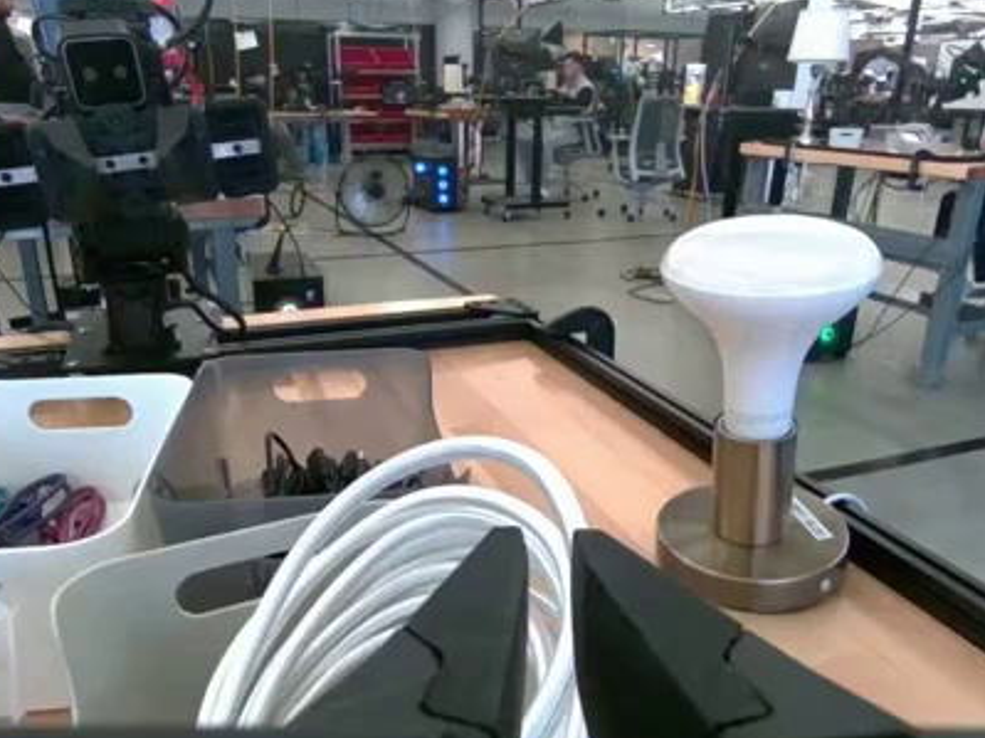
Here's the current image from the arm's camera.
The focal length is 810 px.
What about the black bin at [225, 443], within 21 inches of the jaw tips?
yep
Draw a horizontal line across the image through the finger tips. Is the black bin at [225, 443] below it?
nope
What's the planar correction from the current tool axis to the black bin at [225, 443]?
6.6 inches to the left, 5.0 inches down
